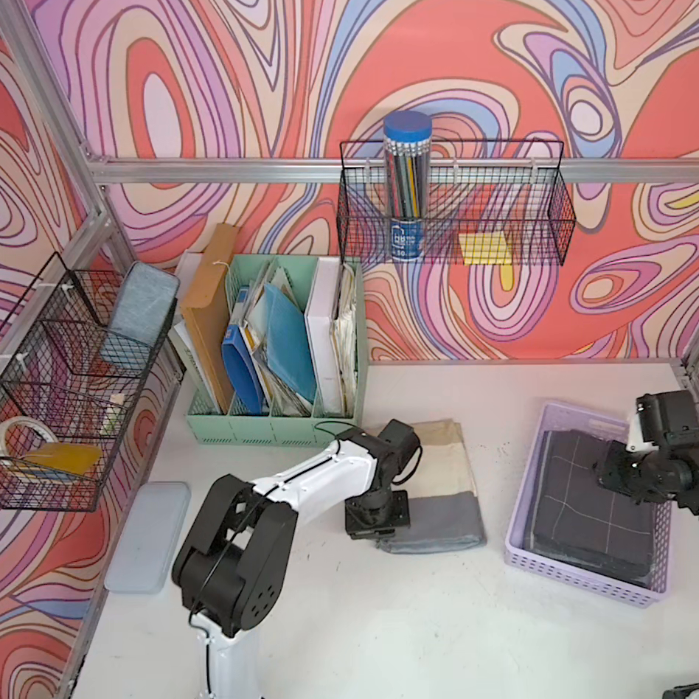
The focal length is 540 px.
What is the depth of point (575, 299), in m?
1.151
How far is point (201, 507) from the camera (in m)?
0.529
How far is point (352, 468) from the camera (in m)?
0.649
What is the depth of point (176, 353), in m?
0.983
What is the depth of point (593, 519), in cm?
92.5
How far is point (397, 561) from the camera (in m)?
0.930
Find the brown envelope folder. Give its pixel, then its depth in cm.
(206, 307), 83.8 cm
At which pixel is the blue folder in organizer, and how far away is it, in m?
(243, 369), 0.997 m
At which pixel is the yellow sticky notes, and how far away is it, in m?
(495, 246), 0.930 m
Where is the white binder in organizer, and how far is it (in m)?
(325, 291), 0.976 m
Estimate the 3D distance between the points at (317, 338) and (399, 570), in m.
0.427
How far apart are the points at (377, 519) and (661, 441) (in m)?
0.409
